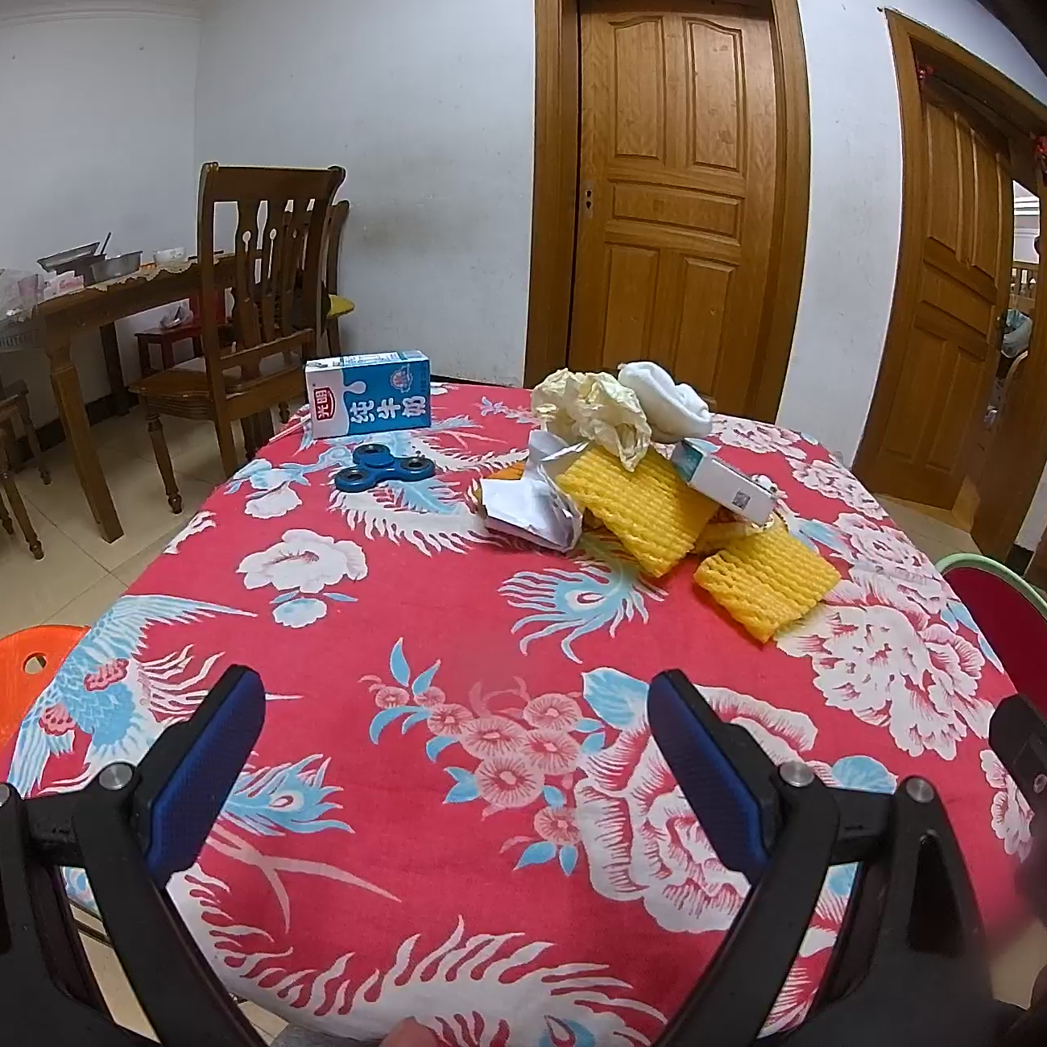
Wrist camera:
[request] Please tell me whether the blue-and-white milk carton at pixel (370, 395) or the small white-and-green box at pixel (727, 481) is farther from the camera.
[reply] The blue-and-white milk carton.
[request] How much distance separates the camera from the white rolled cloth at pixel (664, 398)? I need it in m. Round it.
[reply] 0.25 m.
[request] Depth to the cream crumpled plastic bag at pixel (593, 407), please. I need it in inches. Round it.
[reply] 10 in.
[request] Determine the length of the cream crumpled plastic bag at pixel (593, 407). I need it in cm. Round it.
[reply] 7 cm.
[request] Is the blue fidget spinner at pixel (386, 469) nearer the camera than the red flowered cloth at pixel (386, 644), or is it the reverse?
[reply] The red flowered cloth.
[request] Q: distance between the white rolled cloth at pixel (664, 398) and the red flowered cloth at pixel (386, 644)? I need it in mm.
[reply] 198 mm.
